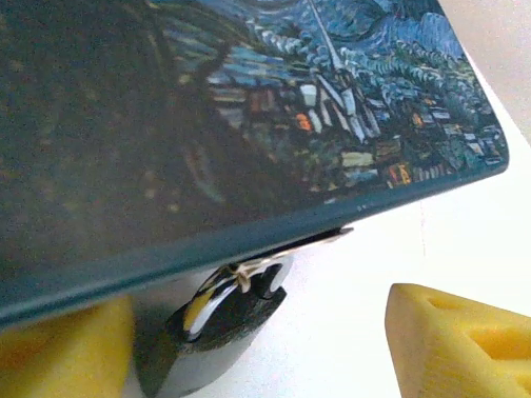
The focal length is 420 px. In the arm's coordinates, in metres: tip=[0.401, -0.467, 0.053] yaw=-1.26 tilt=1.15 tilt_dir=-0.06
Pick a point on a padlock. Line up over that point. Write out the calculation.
Padlock: at (215, 342)
Spot straight below the gripper: (258, 306)
Offset right in the image ≈ -0.007 m
Offset up in the image ≈ -0.007 m
Image right, in the arm's axes = (cos(yaw), sin(yaw)) = (cos(-1.26), sin(-1.26)) = (0.306, -0.952)
Image up, in the arm's axes = (-sin(yaw), cos(yaw)) = (0.952, 0.306)
Move = offset right · image right + offset up · image up = -0.007 · (0.306, -0.952) + (-0.007) · (0.952, 0.306) = (-0.009, 0.005) m
Goal = tip + move = (0.401, -0.467) + (-0.009, 0.005) = (0.392, -0.462) m
Distance to move = √((-0.009)² + 0.005²) = 0.010 m
Lined up before the move (within 0.02 m)? 0.010 < 0.02, so yes
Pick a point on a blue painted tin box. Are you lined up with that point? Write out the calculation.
Blue painted tin box: at (230, 59)
Spot straight below the gripper: (258, 306)
Offset right in the image ≈ -0.038 m
Offset up in the image ≈ 0.019 m
Image right, in the arm's axes = (cos(yaw), sin(yaw)) = (cos(-1.26), sin(-1.26)) = (0.306, -0.952)
Image up, in the arm's axes = (-sin(yaw), cos(yaw)) = (0.952, 0.306)
Move = offset right · image right + offset up · image up = -0.038 · (0.306, -0.952) + 0.019 · (0.952, 0.306) = (0.006, 0.042) m
Goal = tip + move = (0.401, -0.467) + (0.006, 0.042) = (0.407, -0.425) m
Distance to move = √(0.006² + 0.042²) = 0.042 m
Lined up (within 0.02 m)? 0.042 ≥ 0.02, so no
